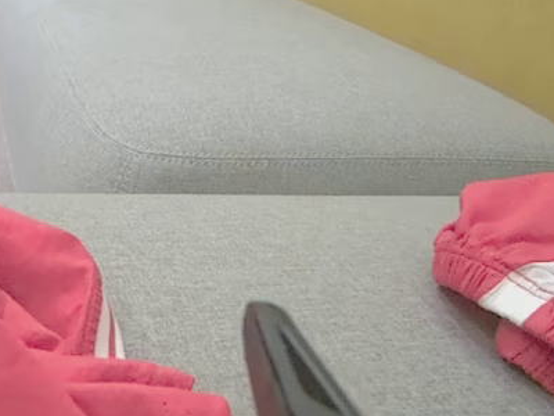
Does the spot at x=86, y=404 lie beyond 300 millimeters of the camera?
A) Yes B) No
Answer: B) No
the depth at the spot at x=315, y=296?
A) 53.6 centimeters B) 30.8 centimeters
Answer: B) 30.8 centimeters
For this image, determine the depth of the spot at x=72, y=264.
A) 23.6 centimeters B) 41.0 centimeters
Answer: A) 23.6 centimeters
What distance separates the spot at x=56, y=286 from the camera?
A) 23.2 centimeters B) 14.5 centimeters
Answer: A) 23.2 centimeters
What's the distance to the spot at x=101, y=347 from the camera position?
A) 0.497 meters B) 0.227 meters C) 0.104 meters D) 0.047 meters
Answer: B) 0.227 meters
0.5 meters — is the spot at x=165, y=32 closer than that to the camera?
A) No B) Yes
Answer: A) No
